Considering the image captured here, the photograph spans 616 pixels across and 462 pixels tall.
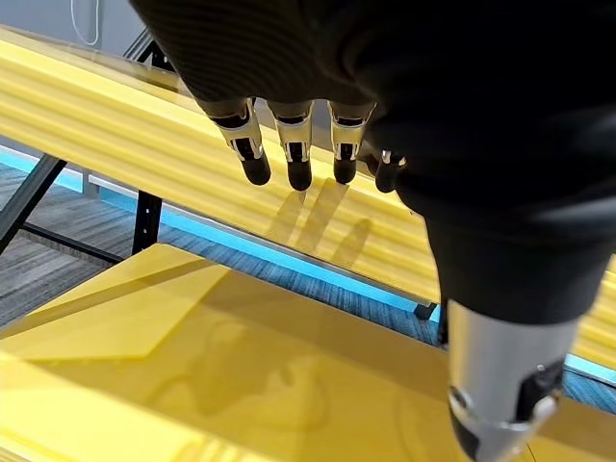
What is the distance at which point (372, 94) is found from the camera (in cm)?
6.1

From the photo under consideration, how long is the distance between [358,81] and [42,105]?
19.6cm

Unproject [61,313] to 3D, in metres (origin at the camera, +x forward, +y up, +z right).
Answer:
(0.381, -0.082, -0.320)

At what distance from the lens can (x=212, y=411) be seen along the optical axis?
1.066ft

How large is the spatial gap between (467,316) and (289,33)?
71 millimetres

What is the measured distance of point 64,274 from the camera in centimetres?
74.7

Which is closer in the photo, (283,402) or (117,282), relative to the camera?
(283,402)

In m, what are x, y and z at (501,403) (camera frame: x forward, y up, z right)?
(0.067, -0.034, 0.041)

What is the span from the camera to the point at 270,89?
8.5 centimetres

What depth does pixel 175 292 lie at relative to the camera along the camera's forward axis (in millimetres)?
481

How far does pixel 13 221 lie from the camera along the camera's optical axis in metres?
0.47

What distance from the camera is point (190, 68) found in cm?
8.0

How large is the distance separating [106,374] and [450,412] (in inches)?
14.53

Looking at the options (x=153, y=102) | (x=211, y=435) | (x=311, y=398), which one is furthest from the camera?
(x=311, y=398)

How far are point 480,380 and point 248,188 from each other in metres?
0.14

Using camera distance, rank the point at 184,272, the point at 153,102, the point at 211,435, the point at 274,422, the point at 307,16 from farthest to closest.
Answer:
the point at 184,272 → the point at 274,422 → the point at 211,435 → the point at 153,102 → the point at 307,16

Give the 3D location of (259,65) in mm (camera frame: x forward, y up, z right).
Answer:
(77, 46, -14)

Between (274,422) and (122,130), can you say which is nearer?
(122,130)

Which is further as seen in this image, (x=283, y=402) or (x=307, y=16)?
(x=283, y=402)

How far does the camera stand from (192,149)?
6.45 inches

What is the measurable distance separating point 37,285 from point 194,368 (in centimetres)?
59.6

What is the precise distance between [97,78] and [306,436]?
14.44 inches

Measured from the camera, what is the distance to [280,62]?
74 mm
